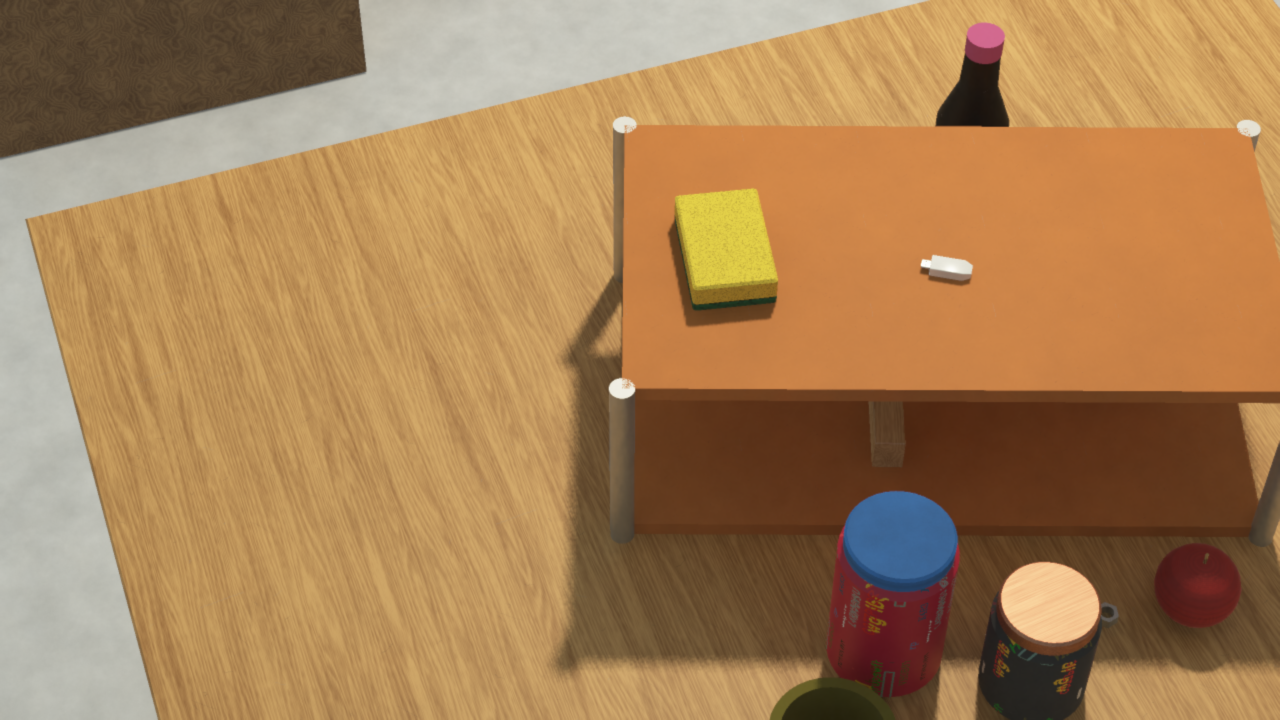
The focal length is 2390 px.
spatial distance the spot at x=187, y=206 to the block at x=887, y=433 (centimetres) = 66
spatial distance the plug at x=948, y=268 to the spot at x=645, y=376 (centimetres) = 25
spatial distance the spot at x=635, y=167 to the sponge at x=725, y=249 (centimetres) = 13
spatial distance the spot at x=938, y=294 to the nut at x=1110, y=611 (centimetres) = 28
